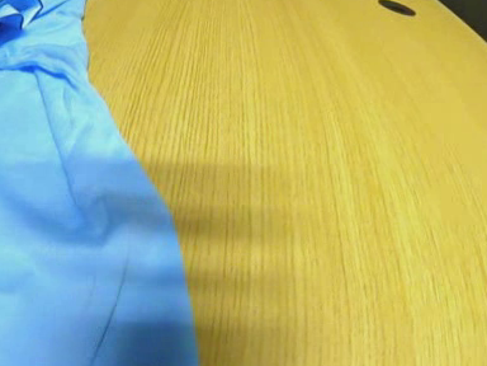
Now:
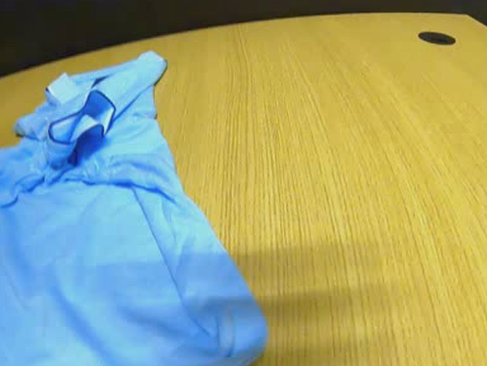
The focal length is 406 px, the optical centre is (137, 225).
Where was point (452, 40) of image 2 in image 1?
[411, 12]
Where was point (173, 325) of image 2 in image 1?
[52, 216]
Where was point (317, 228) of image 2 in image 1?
[225, 141]
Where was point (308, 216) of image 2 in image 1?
[217, 129]
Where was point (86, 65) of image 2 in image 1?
out of view
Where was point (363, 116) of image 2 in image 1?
[299, 52]
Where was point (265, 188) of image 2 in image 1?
[177, 97]
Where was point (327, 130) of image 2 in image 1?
[258, 56]
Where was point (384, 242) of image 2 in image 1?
[297, 167]
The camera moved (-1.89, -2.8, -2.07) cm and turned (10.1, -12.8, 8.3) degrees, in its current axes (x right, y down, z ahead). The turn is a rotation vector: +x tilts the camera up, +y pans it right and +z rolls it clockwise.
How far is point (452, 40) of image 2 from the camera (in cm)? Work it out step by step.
In image 1: (411, 12)
Lens distortion: too large to triangulate
Depth by eye ≈ 37.1 cm
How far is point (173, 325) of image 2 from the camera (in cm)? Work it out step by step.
In image 1: (52, 216)
Lens distortion: too large to triangulate
Depth by eye ≈ 21.5 cm
